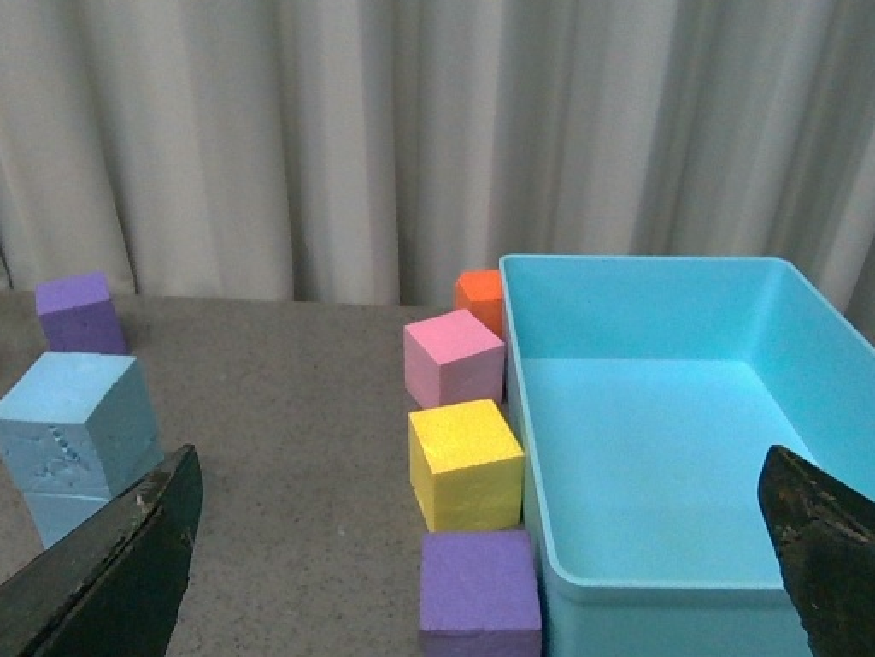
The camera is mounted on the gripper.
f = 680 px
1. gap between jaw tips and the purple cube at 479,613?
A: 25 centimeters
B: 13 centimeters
A
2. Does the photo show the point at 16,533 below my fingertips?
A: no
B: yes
B
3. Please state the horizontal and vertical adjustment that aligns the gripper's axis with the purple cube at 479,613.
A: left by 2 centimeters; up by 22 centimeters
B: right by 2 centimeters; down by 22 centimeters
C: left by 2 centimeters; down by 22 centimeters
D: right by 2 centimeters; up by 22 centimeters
B
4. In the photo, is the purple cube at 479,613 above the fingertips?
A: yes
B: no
B
